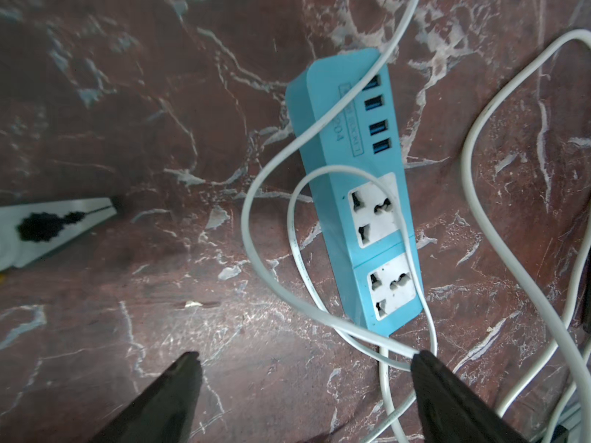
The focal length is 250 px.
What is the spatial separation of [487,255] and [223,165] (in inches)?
10.12

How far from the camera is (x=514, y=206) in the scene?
9.48 inches

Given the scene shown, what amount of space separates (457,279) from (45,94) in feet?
0.989

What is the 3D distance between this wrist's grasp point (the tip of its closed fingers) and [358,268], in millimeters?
65

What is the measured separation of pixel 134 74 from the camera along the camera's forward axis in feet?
0.389

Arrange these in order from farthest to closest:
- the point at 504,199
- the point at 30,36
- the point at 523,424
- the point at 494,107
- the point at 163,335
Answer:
the point at 523,424 > the point at 504,199 > the point at 494,107 > the point at 163,335 > the point at 30,36

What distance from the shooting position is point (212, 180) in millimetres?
138

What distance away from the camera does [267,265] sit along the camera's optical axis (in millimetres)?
158

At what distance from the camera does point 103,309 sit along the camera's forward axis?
130mm

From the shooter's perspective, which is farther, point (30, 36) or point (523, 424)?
point (523, 424)

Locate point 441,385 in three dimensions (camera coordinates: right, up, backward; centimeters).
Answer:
(4.4, -4.6, -7.3)

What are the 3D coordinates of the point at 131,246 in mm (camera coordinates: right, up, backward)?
(-83, -12, -130)

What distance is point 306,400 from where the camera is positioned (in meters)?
0.187

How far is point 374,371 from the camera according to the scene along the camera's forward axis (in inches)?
8.18

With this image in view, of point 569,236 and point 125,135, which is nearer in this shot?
point 125,135

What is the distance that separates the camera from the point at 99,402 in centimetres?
13.7

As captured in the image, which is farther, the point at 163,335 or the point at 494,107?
the point at 494,107

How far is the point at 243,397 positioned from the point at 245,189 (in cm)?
13.0

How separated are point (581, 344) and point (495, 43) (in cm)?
43.8

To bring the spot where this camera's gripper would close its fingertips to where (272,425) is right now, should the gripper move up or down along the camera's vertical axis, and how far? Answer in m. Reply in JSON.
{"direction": "down", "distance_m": 0.087}

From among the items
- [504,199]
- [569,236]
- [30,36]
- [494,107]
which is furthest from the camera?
[569,236]

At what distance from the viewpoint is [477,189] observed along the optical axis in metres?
0.217

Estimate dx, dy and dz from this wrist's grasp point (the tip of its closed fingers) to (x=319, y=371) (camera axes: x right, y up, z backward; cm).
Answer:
(1.4, -5.6, -9.2)

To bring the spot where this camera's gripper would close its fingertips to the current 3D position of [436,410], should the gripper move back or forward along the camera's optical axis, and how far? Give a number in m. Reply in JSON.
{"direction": "back", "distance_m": 0.018}

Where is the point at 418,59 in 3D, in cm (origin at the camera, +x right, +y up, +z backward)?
(8.8, 10.8, -17.2)

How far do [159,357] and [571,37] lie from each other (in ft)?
1.371

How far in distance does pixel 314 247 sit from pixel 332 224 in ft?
0.089
